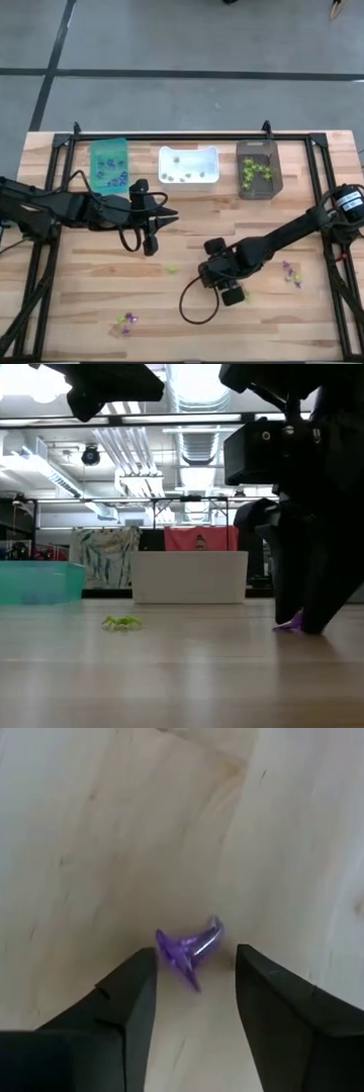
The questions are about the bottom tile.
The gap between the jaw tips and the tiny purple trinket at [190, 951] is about 0.007m.
